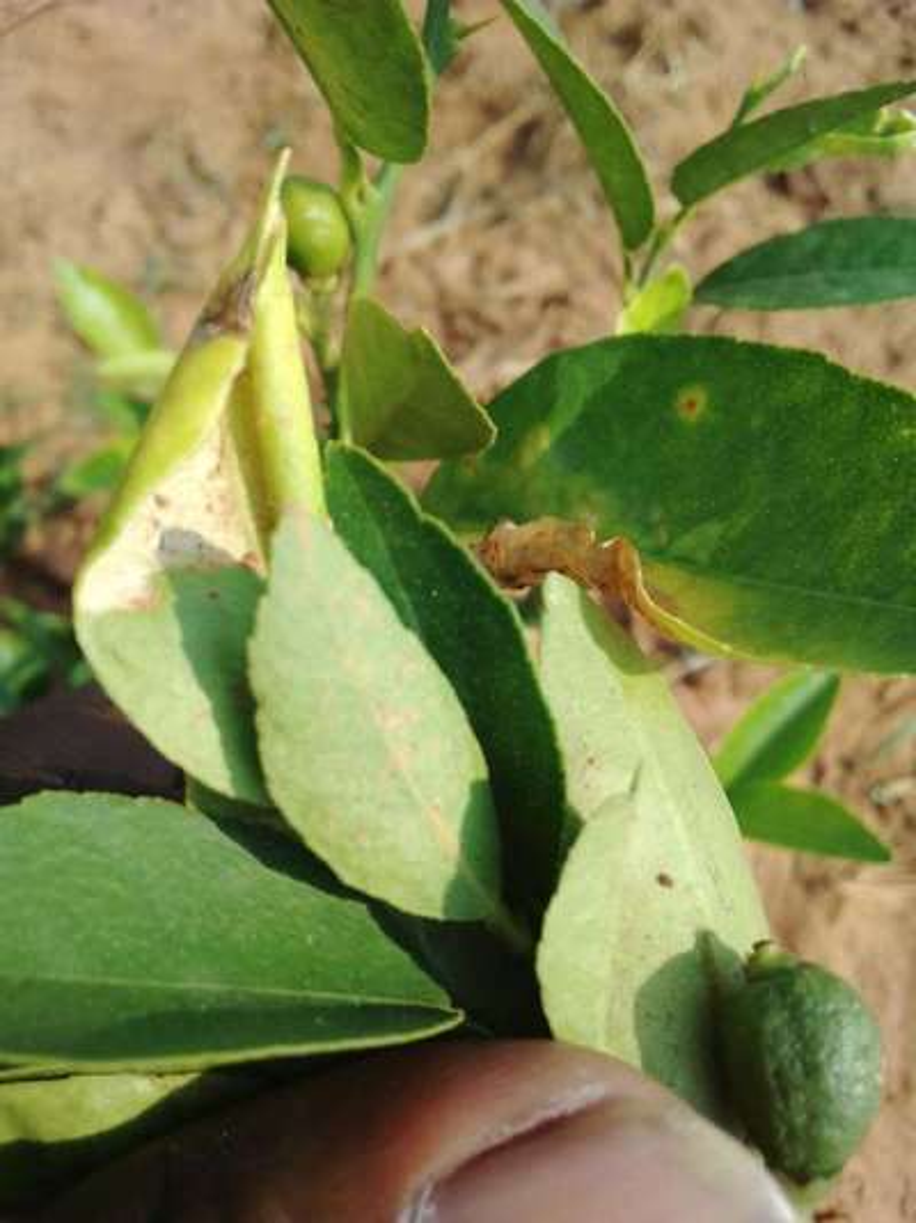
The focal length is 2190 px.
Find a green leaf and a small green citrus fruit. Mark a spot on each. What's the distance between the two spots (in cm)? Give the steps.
Green leaf: pixel (204, 521), depth: about 14.5 cm
Small green citrus fruit: pixel (800, 1063), depth: about 14.8 cm
Offset across the image: about 5.4 cm
Depth offset = 14.8 - 14.5 = 0.3 cm
Distance = sqrt(offset across the image^2 + depth offset^2) = sqrt(5.4^2 + 0.3^2) = 5.4 cm
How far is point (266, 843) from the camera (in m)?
0.151
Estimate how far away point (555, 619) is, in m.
0.156
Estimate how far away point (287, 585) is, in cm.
13.9
